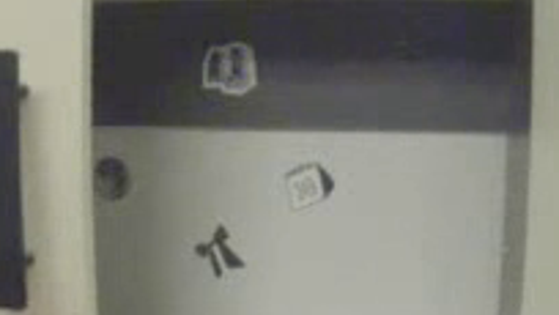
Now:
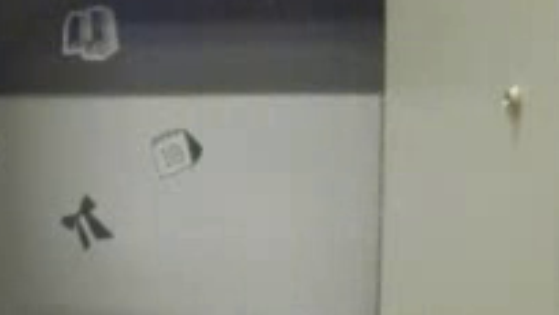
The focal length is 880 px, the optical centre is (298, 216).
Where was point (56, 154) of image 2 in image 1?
[192, 184]
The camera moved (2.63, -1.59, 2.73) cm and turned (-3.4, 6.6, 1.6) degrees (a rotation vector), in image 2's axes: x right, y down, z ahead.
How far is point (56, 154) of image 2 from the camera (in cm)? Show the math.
In image 1: (192, 184)
Lens distortion: too large to triangulate
Depth ≈ 75.4 cm
